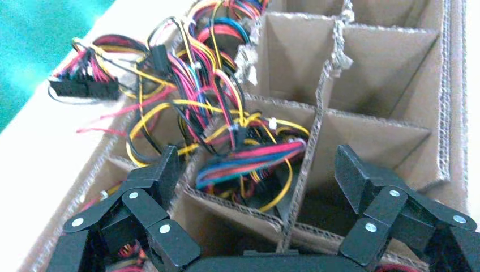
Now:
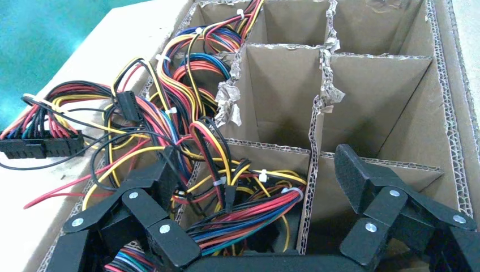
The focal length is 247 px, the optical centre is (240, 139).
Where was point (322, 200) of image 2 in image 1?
[321, 159]
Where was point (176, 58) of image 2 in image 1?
[201, 22]
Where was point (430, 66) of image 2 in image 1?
[436, 40]
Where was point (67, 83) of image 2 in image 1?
[107, 36]
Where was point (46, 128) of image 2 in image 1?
[89, 73]
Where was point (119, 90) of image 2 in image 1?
[151, 45]
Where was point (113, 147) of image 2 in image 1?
[143, 96]
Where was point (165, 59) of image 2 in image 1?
[191, 22]
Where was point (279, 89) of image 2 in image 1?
[294, 59]
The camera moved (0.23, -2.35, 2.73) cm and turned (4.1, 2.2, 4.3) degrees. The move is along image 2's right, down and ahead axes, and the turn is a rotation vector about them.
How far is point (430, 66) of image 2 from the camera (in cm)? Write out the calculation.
Match in image 1: (436, 40)
Lens distortion: small
Corrected for the turn = (436, 40) rotated by (-4.1, -2.2, -4.3) degrees = (409, 49)
Disparity in x = 409 − 430 = -21 px
Pixels from centre = 409 − 240 = 169 px
Depth = (focal length × move right − pixels from centre × move ahead) ÷ disparity = (247 × 0.23 − 169 × 2.73) ÷ (-21) = (56.81 − 461.37) ÷ (-21) = -404.56 ÷ (-21) = 19.3 cm
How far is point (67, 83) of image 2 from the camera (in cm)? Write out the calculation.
Match in image 1: (107, 36)
Lens distortion: small
Corrected for the turn = (107, 36) rotated by (-4.1, -2.2, -4.3) degrees = (91, 65)
Disparity in x = 91 − 67 = 24 px
Pixels from centre = 91 − 240 = -149 px
Depth = (focal length × move right − pixels from centre × move ahead) ÷ disparity = (247 × 0.23 − (-149) × 2.73) ÷ 24 = (56.81 − (-406.77)) ÷ 24 = 463.58 ÷ 24 = 19.3 cm
